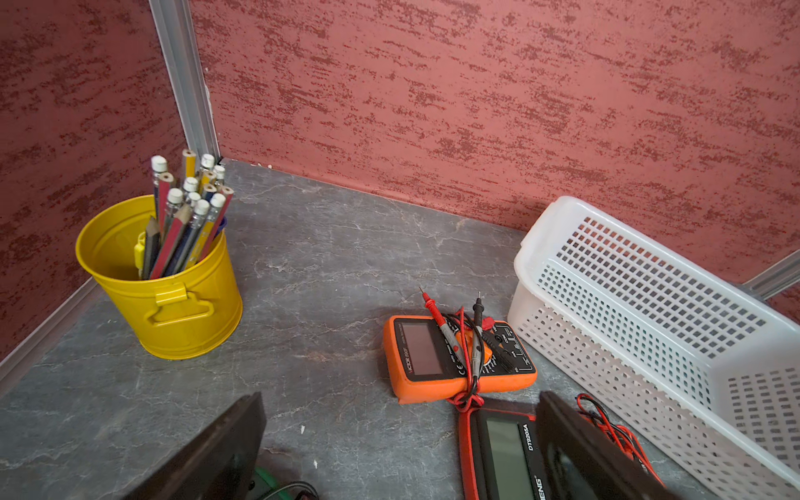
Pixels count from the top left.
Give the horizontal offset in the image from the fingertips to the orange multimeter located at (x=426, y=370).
Right by 1.1 inches
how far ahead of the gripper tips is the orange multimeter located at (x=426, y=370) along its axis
5.1 inches
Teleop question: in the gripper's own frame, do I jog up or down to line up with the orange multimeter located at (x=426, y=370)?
Down
